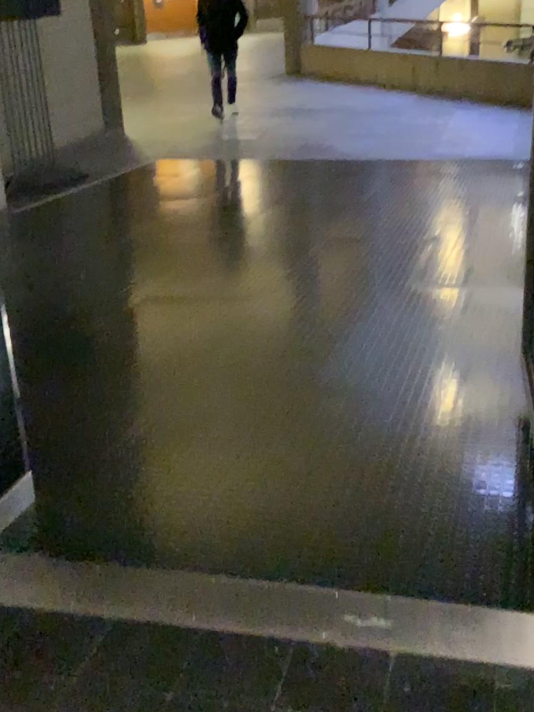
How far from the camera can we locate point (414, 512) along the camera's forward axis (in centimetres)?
246

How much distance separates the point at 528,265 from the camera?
7.98 ft

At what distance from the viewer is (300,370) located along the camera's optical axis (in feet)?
10.9

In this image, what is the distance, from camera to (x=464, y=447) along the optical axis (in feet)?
9.10

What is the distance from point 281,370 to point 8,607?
56.5 inches

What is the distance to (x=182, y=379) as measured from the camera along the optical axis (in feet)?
10.9

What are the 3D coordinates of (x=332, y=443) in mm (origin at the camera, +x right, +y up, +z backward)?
(192, -256, -2846)

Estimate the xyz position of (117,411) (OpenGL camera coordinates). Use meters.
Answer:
(-0.48, -0.18, -3.13)

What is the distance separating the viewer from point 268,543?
92.6 inches

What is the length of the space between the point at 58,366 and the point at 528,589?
167 centimetres

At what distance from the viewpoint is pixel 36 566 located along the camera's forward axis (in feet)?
7.45

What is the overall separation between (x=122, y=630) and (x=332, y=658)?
1.46ft

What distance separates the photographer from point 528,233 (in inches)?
94.6

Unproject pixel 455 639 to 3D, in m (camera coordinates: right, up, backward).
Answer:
(0.38, -0.57, -1.96)

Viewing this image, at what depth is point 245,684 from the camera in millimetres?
1869
